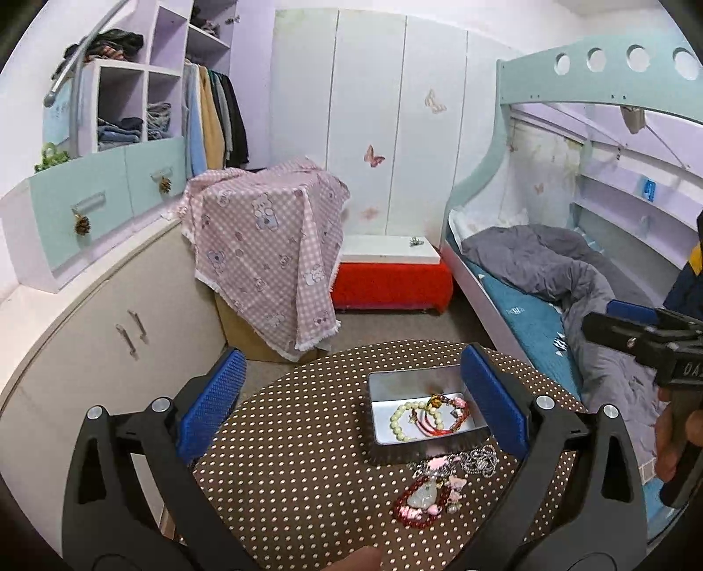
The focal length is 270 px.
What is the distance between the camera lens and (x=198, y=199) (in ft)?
2.805

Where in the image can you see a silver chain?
[483, 457]

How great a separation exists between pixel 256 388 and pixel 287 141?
133.3 centimetres

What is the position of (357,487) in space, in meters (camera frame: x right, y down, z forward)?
(0.004, 0.229, 0.222)

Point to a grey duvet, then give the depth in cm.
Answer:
(548, 263), 105.4 cm

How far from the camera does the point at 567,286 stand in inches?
35.80

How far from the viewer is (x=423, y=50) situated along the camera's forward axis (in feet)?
3.815

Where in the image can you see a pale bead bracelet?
(402, 424)

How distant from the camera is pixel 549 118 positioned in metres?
1.274

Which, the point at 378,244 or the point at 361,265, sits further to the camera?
the point at 378,244

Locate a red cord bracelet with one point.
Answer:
[433, 428]

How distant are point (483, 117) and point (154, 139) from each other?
1743mm

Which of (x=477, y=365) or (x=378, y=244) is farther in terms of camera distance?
(x=378, y=244)

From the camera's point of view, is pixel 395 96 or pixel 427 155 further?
pixel 427 155

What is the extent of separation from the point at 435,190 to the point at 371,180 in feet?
1.332

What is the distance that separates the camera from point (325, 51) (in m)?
1.165

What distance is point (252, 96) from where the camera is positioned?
121.3cm

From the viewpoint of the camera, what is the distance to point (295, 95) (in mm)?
1293

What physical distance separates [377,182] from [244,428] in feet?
4.977

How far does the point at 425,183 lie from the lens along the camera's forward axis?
1.576 meters

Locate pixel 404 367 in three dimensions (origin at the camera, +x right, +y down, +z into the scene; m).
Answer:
(0.075, 0.141, 0.382)

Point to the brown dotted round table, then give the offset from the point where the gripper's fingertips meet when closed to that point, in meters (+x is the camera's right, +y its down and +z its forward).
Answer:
(286,460), offset (-0.075, 0.178, 0.114)

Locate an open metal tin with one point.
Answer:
[413, 377]
